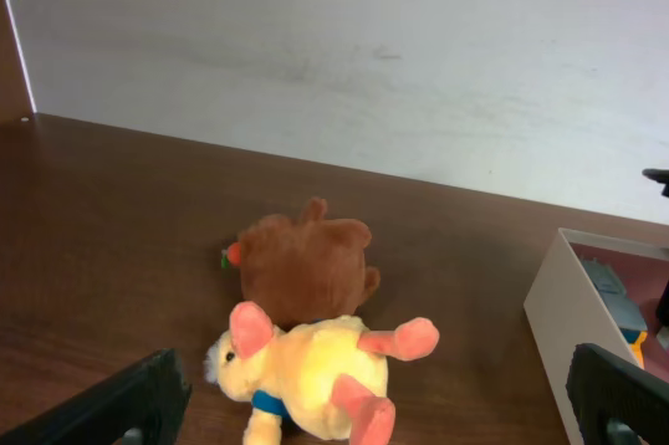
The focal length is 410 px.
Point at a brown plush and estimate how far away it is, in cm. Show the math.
Location: (307, 277)
Opposite edges: (243, 291), (368, 241)
Size in pixels = sqrt((368 - 243)^2 + (291 - 241)^2) = 135 px
Real size: about 10.1 cm
Distance = focal length * real size / size in pixels = 410 * 10.1 / 135 = 30.7 cm
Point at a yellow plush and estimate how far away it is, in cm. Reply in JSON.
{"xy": [310, 372], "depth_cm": 21.9}
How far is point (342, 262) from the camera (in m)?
0.297
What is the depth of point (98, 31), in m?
0.555
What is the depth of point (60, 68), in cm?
58.4
